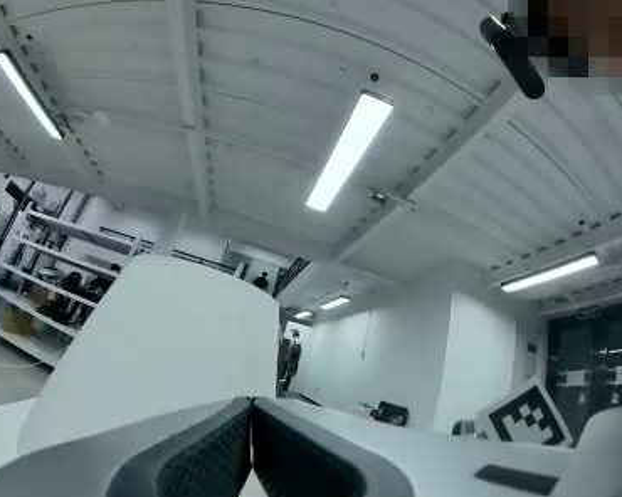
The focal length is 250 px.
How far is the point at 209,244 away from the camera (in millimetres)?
4900

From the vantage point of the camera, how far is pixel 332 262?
379.7 centimetres

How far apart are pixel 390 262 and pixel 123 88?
398.8 cm

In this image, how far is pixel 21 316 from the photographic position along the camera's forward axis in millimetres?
1868

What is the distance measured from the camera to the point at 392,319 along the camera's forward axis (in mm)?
3978

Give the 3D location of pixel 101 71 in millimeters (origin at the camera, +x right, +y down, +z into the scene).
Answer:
(-1783, -1740, 1591)

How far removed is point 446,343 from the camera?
9.363ft

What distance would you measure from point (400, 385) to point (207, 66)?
4.097m

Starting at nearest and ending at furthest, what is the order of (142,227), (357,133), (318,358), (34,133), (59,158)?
(357,133)
(34,133)
(59,158)
(142,227)
(318,358)

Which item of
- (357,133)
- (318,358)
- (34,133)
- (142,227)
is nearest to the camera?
(357,133)

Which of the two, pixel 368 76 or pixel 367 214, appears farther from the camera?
pixel 367 214

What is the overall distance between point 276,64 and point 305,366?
16.634ft

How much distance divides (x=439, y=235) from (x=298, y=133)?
2034 millimetres

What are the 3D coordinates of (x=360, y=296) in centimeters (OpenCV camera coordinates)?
(101.3, 94.6, 512.8)

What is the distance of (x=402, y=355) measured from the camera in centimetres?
342.4

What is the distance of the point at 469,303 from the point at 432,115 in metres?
2.420

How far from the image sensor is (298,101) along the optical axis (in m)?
1.901

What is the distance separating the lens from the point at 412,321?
3547 mm

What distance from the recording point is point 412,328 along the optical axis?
3479 millimetres

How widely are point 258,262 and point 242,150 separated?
2912 mm

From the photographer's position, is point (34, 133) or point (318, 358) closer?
point (34, 133)

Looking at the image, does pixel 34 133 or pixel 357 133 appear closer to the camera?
pixel 357 133

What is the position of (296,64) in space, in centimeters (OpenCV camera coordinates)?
(-4.2, -130.2, 162.6)
